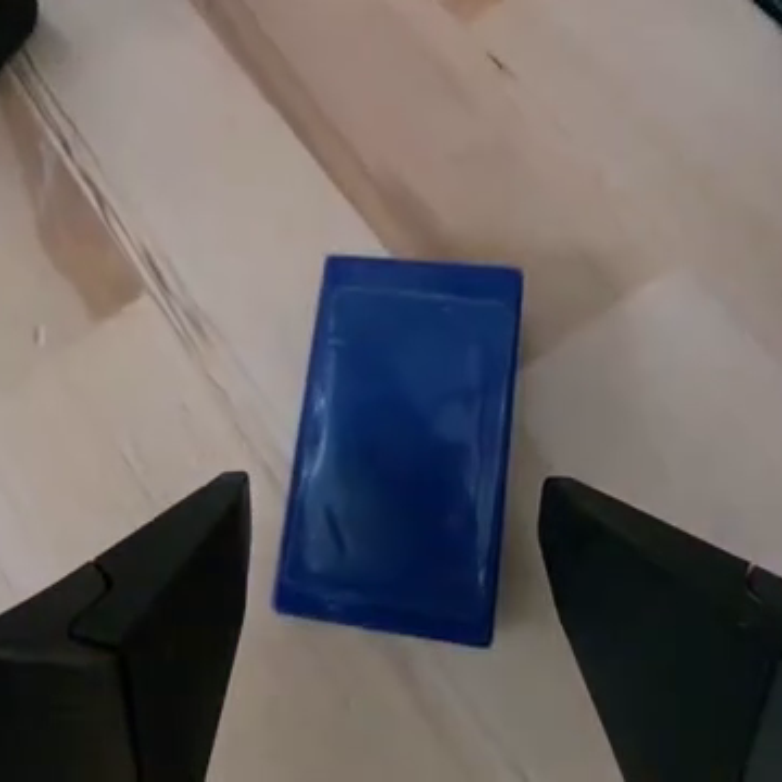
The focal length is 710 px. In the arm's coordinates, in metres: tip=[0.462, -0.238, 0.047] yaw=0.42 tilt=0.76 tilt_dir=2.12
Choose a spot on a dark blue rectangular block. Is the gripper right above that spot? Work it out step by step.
Dark blue rectangular block: pixel (402, 448)
Where the gripper would land: (398, 520)
Error right in the image: about 0.000 m
Error up in the image: about 0.011 m
Image right, in the arm's axes = (cos(yaw), sin(yaw)) = (cos(0.42), sin(0.42)) = (0.913, 0.408)
Image up, in the arm's axes = (-sin(yaw), cos(yaw)) = (-0.408, 0.913)
Move = error right * image right + error up * image up = 0.000 * (0.913, 0.408) + 0.011 * (-0.408, 0.913) = (-0.004, 0.010) m
New position = tip + move = (0.462, -0.238) + (-0.004, 0.010) = (0.458, -0.228) m
Distance to move = sqrt((-0.004)^2 + 0.010^2) = 0.011 m
Lined up (within 0.02 m)? 0.011 < 0.02, so yes
